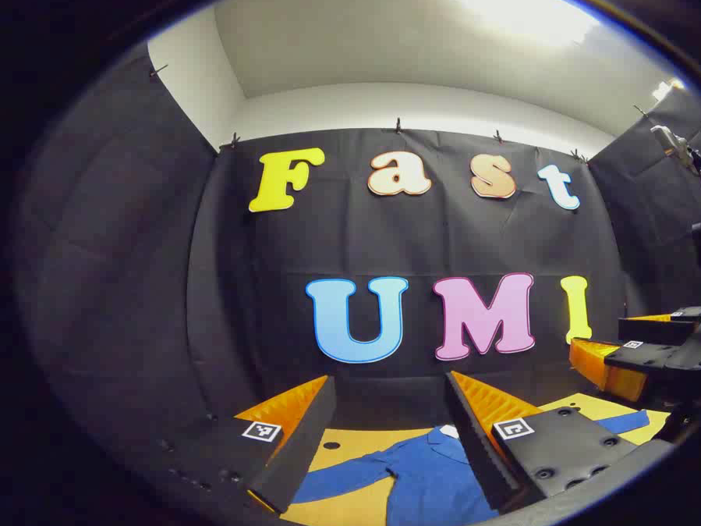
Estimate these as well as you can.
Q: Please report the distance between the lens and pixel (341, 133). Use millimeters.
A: Roughly 861 millimeters from the viewpoint.
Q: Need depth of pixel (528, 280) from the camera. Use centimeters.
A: 59.4 centimeters, roughly.
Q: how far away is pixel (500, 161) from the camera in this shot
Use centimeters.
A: Estimated at 74.3 centimeters.
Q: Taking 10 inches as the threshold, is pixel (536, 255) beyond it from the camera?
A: Yes
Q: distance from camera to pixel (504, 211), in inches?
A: 27.1 inches or so.
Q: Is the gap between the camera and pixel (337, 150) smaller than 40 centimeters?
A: No
